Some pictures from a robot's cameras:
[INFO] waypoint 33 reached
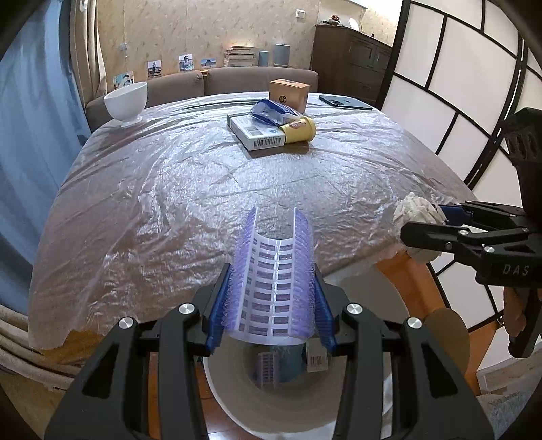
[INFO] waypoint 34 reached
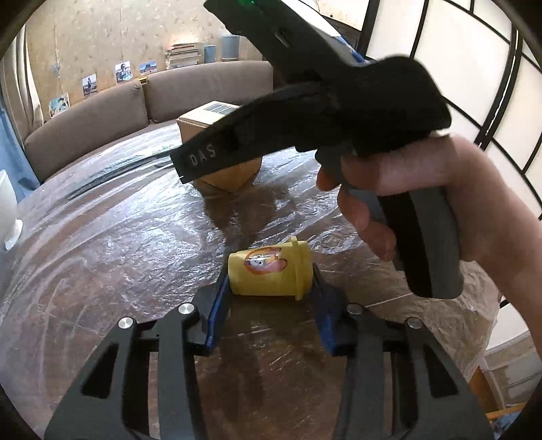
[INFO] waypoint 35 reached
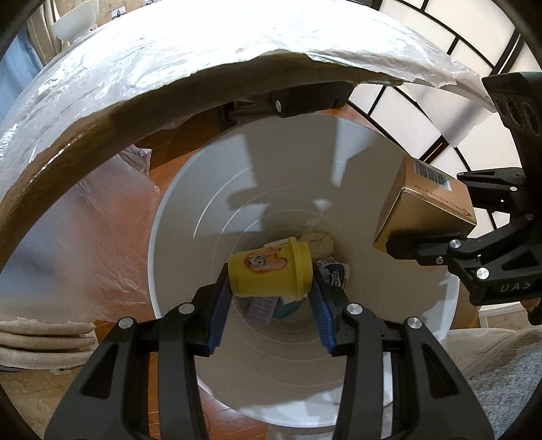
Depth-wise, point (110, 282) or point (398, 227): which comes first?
point (398, 227)
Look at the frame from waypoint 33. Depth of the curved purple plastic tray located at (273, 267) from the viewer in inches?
4
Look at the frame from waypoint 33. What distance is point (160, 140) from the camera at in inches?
9
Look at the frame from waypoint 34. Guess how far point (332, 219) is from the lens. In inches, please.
6
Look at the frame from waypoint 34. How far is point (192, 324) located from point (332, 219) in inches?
4
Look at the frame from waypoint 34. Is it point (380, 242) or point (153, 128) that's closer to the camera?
point (380, 242)
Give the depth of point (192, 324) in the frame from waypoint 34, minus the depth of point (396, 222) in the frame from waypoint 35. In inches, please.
-2
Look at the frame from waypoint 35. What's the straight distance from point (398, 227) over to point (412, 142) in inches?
44
